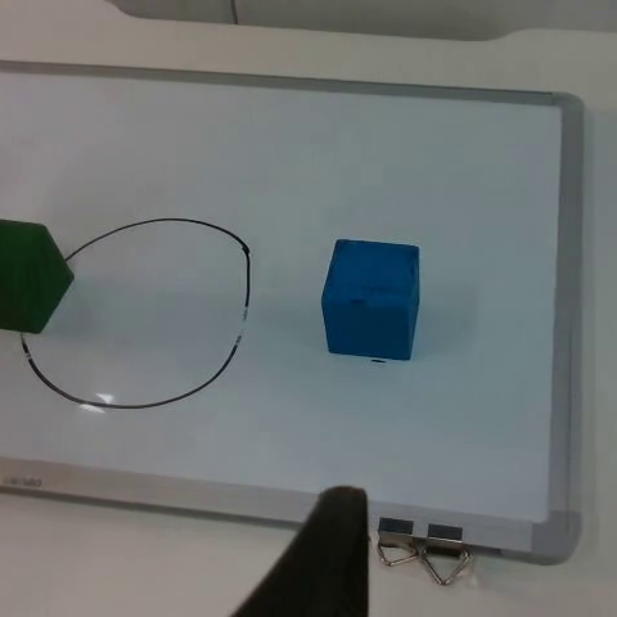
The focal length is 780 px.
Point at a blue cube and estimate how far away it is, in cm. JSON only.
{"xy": [370, 300], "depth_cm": 43.0}
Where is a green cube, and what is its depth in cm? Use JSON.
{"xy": [23, 275], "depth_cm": 46.2}
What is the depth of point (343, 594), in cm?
8.6
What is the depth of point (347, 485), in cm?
41.4
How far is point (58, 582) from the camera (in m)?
0.392
